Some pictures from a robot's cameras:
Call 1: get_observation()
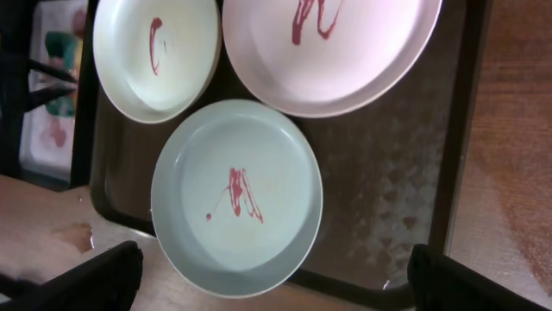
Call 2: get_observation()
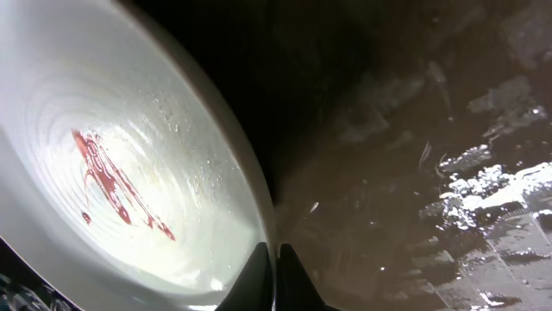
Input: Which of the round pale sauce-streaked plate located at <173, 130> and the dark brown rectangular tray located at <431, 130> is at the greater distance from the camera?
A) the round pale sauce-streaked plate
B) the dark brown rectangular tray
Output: A
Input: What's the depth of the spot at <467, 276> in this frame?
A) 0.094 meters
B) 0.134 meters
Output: A
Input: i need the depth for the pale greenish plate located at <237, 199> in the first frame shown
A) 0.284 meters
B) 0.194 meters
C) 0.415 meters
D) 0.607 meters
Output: A
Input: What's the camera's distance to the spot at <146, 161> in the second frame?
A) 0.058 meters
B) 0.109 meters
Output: B
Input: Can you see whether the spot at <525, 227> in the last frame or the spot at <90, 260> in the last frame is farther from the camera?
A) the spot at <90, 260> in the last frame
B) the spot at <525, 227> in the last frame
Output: A
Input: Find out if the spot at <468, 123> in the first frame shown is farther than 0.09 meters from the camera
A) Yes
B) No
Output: A
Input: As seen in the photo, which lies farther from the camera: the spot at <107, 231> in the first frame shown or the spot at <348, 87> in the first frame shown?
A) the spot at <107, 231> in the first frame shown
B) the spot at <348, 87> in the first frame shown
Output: A
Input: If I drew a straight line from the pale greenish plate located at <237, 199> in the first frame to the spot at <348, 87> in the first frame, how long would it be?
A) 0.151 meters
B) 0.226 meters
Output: A
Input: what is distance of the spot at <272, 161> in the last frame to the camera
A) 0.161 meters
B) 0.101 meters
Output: B
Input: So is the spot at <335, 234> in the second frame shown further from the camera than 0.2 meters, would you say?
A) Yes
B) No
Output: B
